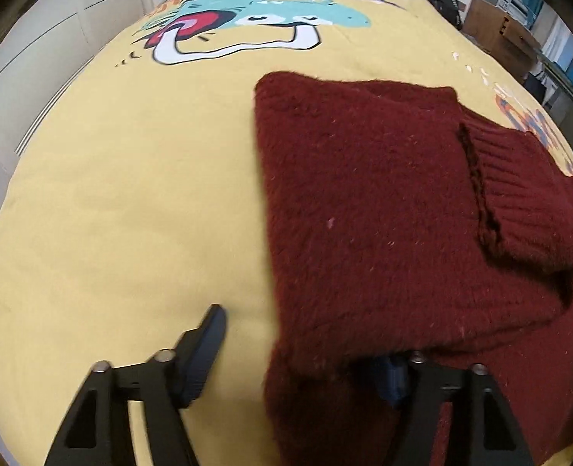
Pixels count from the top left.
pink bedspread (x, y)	no pink bedspread in this image
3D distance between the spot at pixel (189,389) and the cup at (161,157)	not in this picture
